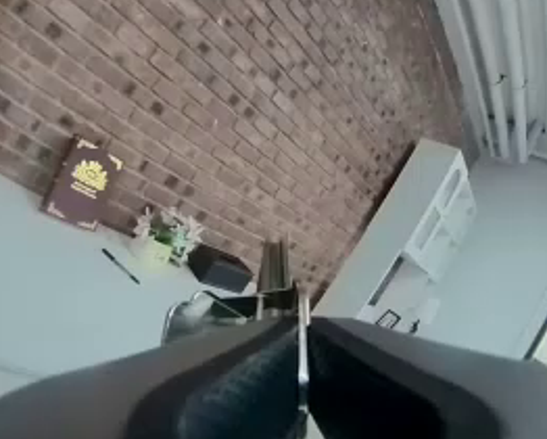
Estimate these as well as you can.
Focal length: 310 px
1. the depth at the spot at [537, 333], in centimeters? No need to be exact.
189
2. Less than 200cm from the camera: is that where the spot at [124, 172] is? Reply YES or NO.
YES
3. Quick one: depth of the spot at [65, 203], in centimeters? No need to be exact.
76
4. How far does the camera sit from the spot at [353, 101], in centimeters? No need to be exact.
135
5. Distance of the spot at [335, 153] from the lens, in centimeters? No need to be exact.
143
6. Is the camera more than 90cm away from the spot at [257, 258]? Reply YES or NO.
YES
